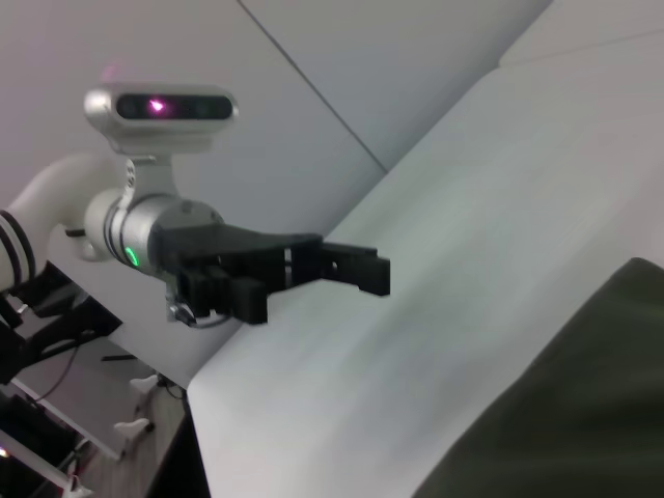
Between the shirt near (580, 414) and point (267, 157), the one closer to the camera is the shirt near (580, 414).
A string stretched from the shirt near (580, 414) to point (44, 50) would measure 26.8 inches.
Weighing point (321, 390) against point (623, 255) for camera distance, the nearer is point (623, 255).
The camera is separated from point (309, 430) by 19.9 inches.
